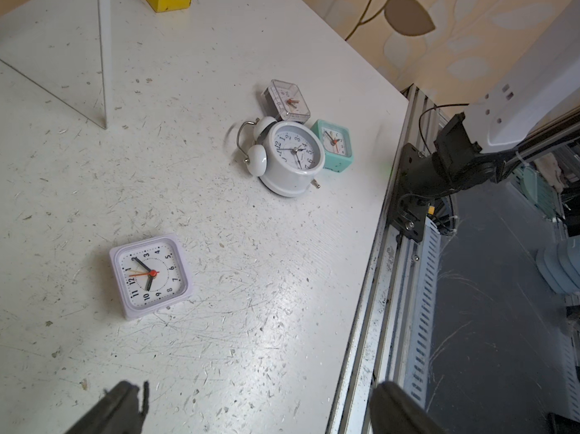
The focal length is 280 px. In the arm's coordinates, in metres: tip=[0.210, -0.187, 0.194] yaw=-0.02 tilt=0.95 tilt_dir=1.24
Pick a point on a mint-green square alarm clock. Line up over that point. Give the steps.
Mint-green square alarm clock: at (335, 136)
Where the gripper would land: (176, 381)
Error right in the picture ~ 0.197 m
Error up in the picture ~ 0.315 m
Picture right, in the arm's axes = (cos(yaw), sin(yaw)) = (cos(-0.02), sin(-0.02)) = (1.000, -0.020)
Picture up, in the arm's axes = (-sin(yaw), cos(yaw)) = (0.020, 1.000)
Move = error right * picture right + error up * picture up = 0.197 * (1.000, -0.020) + 0.315 * (0.020, 1.000) = (0.203, 0.311) m
Target = tip + move = (0.210, -0.187) + (0.203, 0.311) = (0.413, 0.124) m
Distance to move = sqrt(0.203**2 + 0.311**2) = 0.371 m
Lined up to begin with (within 0.02 m)? 0.371 >= 0.02, so no
